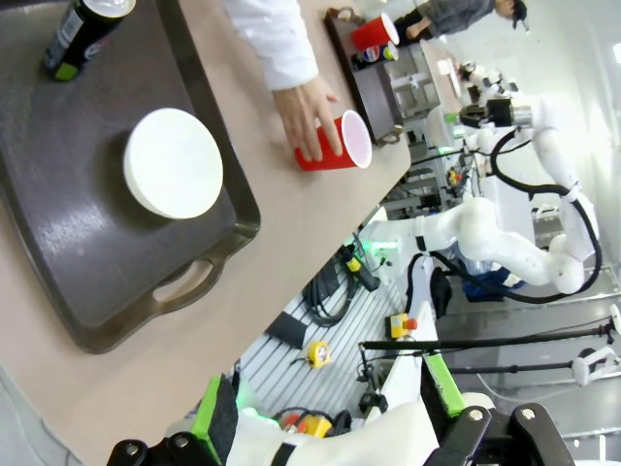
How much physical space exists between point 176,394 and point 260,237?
24.5 cm

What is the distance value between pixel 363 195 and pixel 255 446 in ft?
1.885

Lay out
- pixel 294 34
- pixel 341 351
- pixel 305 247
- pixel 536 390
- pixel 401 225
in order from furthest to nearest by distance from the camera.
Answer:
pixel 536 390, pixel 401 225, pixel 341 351, pixel 305 247, pixel 294 34

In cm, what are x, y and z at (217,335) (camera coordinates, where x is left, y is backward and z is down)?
(11.3, -41.0, 11.9)

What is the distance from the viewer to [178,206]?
319 millimetres

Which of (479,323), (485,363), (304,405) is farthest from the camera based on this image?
(479,323)

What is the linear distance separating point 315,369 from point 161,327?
54.6 cm

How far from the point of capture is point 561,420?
7.994ft

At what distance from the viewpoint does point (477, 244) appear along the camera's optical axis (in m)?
0.873

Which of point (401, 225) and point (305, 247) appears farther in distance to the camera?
point (401, 225)

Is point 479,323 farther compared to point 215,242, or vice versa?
point 479,323

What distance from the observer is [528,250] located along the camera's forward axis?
821mm

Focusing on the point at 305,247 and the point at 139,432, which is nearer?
the point at 139,432

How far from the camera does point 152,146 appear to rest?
0.989ft

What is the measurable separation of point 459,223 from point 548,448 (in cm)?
98.2

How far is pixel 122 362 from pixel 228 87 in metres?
0.388

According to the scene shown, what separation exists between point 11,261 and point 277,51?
1.342 ft

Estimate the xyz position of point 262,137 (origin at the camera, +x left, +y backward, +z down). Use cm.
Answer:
(7.4, -52.5, -15.6)

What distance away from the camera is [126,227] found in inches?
12.78

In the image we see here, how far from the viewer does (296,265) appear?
22.07 inches

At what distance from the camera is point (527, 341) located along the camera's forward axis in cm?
66.1

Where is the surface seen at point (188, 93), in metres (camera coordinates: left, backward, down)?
(0.155, -0.406, -0.185)

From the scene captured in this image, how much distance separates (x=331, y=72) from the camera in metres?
0.757
